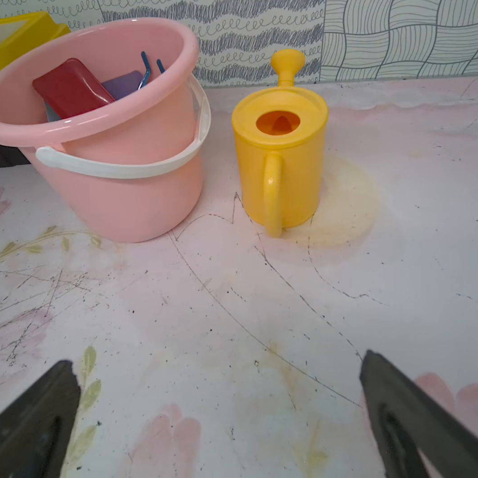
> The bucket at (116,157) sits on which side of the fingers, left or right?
left
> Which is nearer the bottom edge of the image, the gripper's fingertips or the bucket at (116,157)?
the gripper's fingertips
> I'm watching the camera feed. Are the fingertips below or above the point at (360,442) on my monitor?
above
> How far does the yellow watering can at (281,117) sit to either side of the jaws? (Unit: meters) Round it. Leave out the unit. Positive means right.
0.06
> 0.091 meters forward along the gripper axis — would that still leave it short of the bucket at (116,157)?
yep
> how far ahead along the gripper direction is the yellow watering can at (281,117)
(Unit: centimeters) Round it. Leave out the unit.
25
